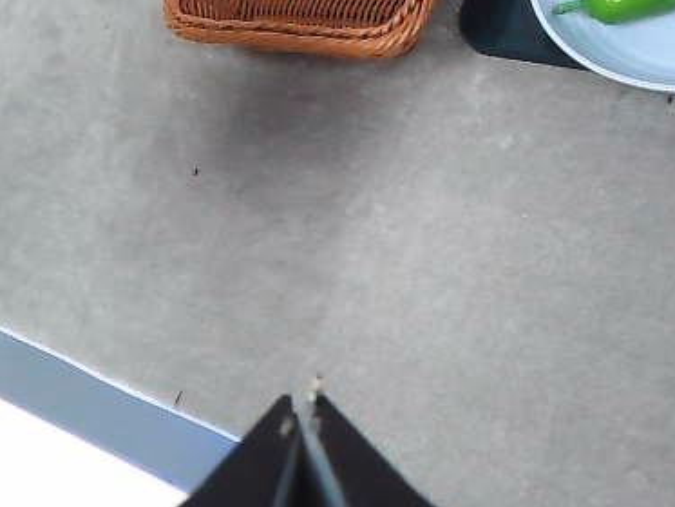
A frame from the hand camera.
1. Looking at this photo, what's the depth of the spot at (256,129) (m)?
Around 0.548 metres
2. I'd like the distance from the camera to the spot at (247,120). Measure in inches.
Around 21.8 inches
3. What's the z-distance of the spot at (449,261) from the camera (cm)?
Around 45.8 centimetres
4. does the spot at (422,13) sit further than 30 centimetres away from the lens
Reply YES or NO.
YES
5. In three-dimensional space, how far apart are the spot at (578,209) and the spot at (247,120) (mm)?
Around 232 millimetres
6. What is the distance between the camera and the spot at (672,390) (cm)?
Around 38.9 centimetres
